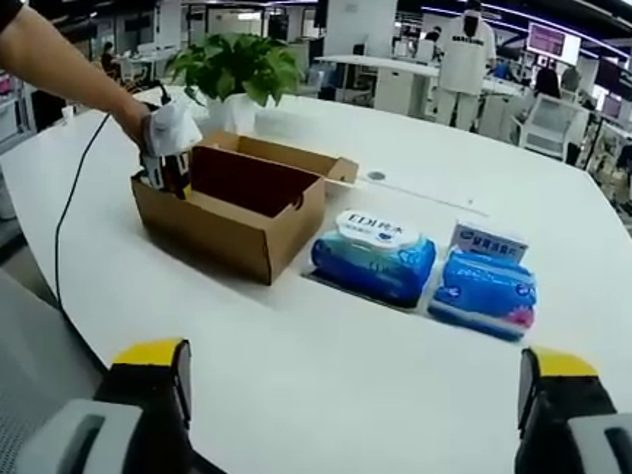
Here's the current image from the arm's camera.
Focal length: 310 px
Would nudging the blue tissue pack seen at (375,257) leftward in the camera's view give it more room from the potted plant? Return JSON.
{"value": "no"}

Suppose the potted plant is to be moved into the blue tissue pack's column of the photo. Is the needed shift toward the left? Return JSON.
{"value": "no"}

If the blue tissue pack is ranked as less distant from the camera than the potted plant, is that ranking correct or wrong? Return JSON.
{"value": "correct"}

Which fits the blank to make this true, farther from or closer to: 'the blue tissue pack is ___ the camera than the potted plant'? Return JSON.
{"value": "closer to"}

